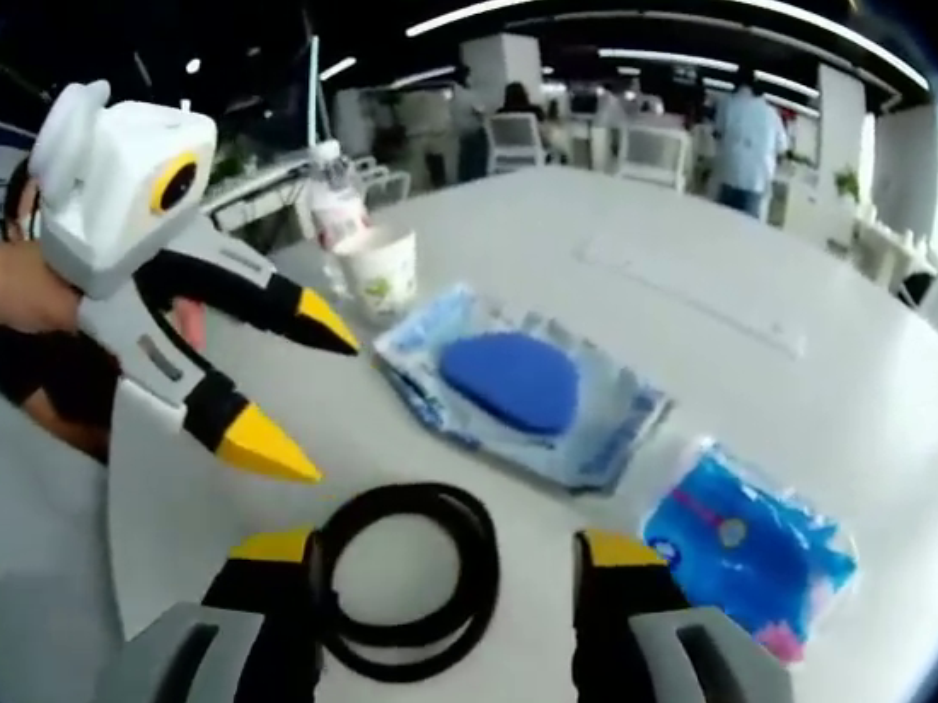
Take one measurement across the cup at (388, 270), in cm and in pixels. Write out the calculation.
True span ≈ 6.4 cm
Opposite edges: (349, 287), (415, 260)
Span in the image = √((415 − 349)² + (287 − 260)²) = 71 px
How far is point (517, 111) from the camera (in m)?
2.10
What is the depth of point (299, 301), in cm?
16.7
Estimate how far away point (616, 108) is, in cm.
227.5
